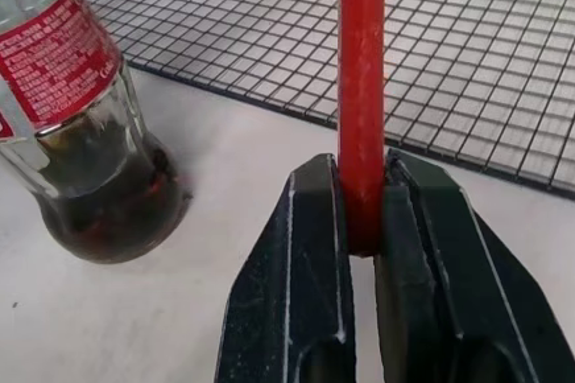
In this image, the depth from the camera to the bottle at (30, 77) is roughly 6 inches.
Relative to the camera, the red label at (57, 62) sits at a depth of 7 inches.
